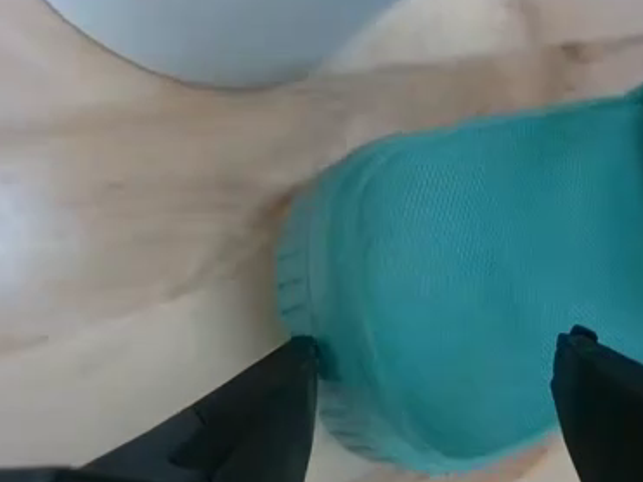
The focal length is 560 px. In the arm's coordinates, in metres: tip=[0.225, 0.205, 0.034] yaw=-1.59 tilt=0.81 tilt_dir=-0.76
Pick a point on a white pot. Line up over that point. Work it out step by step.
White pot: pixel (226, 13)
Where the gripper would land: (393, 360)
Error right in the image: about -0.042 m
Error up in the image: about 0.062 m
Image right, in the arm's axes = (cos(yaw), sin(yaw)) = (cos(-1.59), sin(-1.59)) = (-0.019, -1.000)
Image up, in the arm's axes = (-sin(yaw), cos(yaw)) = (1.000, -0.019)
Move = error right * image right + error up * image up = -0.042 * (-0.019, -1.000) + 0.062 * (1.000, -0.019) = (0.063, 0.041) m
Goal = tip + move = (0.225, 0.205) + (0.063, 0.041) = (0.288, 0.246) m
Distance to move = sqrt(0.063^2 + 0.041^2) = 0.075 m
Lined up already (within 0.02 m)? 0.075 >= 0.02, so no
